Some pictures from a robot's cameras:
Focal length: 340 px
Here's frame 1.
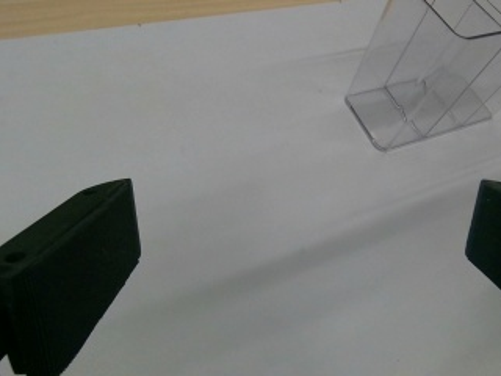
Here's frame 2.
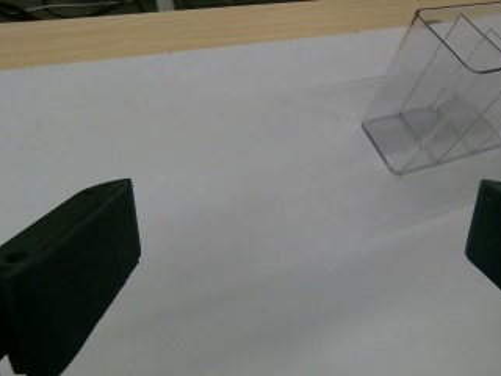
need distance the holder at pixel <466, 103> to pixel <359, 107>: The distance from the holder at pixel <466, 103> to pixel <359, 107> is 11.1 cm.
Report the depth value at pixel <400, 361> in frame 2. From where the picture was taken, pixel <400, 361> in frame 2 is about 18.7 cm away.
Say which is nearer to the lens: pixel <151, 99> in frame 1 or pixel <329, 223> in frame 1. Comparing pixel <151, 99> in frame 1 and pixel <329, 223> in frame 1, the smaller distance from the camera belongs to pixel <329, 223> in frame 1.
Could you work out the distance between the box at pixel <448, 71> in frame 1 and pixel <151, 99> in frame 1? Going straight from the box at pixel <448, 71> in frame 1 to pixel <151, 99> in frame 1 covers 19.9 cm.
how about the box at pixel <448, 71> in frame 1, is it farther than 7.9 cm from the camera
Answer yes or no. Yes.
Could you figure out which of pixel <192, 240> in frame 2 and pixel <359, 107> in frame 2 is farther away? Comparing pixel <359, 107> in frame 2 and pixel <192, 240> in frame 2, the more distant object is pixel <359, 107> in frame 2.
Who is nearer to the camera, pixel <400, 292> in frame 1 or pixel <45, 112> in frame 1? Between pixel <45, 112> in frame 1 and pixel <400, 292> in frame 1, the nearer to the camera turns out to be pixel <400, 292> in frame 1.
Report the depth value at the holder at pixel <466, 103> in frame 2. The distance from the camera to the holder at pixel <466, 103> in frame 2 is 19.4 cm.
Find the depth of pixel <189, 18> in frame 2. Judging by eye, pixel <189, 18> in frame 2 is 38.3 cm from the camera.
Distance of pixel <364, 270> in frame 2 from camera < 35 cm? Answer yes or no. Yes.
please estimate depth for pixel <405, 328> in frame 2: The distance between the lens and pixel <405, 328> in frame 2 is 19.7 cm.
